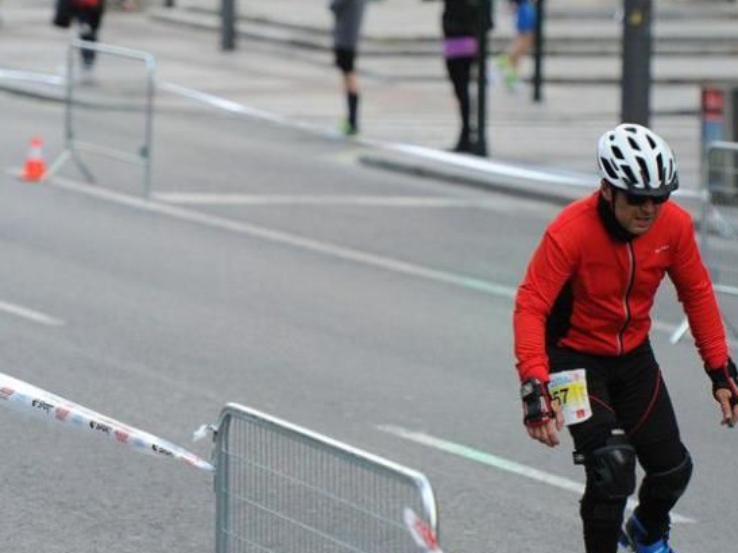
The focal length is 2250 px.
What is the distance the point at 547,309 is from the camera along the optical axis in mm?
7533

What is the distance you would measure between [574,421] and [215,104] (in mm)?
17000

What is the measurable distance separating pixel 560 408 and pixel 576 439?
136 millimetres

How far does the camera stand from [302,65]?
33.2 metres

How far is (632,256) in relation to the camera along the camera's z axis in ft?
24.9

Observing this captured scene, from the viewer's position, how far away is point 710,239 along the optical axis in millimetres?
14967

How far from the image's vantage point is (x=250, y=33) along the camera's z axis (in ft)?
121

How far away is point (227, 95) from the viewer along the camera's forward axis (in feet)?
93.6

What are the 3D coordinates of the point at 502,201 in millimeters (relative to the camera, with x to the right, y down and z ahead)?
(1238, -695, 20837)

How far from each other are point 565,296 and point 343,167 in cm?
1492

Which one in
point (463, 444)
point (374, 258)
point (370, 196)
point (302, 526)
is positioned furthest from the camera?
point (370, 196)

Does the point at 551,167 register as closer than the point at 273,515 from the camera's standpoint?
No

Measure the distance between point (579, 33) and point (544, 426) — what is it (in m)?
29.1

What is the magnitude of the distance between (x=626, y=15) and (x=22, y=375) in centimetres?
1014

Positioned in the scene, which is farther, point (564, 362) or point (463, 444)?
point (463, 444)

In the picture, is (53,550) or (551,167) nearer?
(53,550)

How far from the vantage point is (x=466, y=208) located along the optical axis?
2010cm

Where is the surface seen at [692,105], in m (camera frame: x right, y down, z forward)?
(4.20, -2.22, 29.08)

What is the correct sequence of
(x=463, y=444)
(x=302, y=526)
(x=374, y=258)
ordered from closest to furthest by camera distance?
(x=302, y=526)
(x=463, y=444)
(x=374, y=258)

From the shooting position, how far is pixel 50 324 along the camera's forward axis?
44.8 feet

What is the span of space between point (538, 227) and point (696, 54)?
1695 centimetres

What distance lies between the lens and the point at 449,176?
22.0 meters

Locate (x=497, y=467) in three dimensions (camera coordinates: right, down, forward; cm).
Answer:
(60, 89, 1045)
